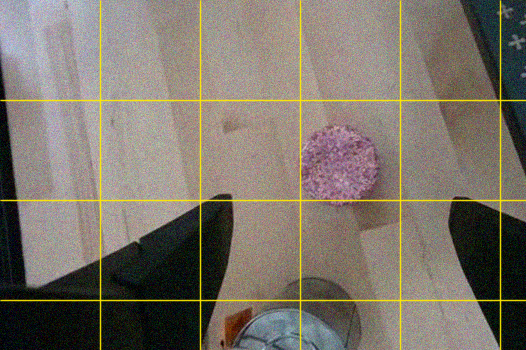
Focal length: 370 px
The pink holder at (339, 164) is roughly 0.061 meters across.
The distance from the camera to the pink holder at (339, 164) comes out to 0.275 meters.
